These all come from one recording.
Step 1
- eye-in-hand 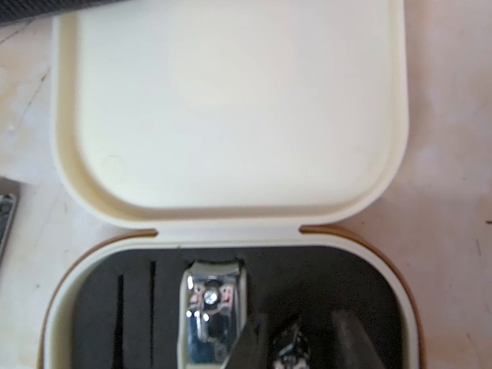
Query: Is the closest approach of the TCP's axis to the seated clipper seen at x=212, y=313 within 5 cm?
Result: Yes.
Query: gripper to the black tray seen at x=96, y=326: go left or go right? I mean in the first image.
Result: Left.
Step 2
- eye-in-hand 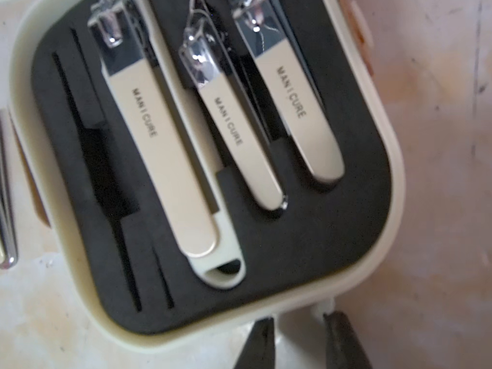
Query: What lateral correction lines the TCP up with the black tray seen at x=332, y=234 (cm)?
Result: Right: 1 cm.
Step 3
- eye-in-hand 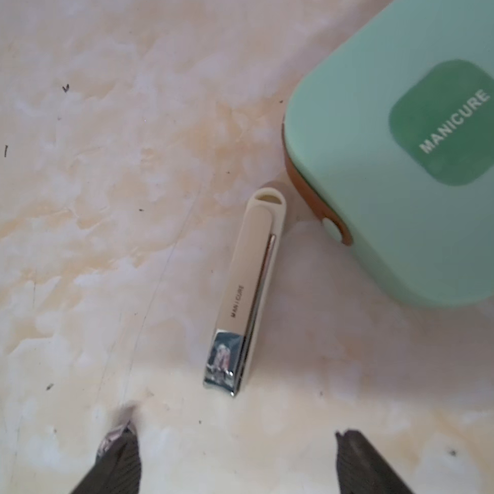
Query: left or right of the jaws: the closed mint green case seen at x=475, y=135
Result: Right.
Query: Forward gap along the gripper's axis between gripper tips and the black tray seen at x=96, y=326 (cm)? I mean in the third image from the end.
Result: Approximately 1 cm.
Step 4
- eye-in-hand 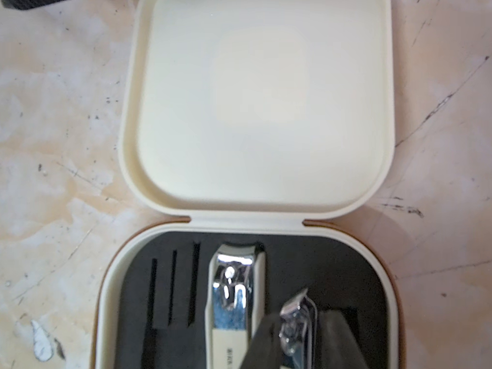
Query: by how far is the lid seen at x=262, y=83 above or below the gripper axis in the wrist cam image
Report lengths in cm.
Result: Up: 5 cm.
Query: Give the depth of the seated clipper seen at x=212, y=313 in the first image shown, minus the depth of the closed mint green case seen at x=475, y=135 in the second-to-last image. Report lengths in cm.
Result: -3 cm.
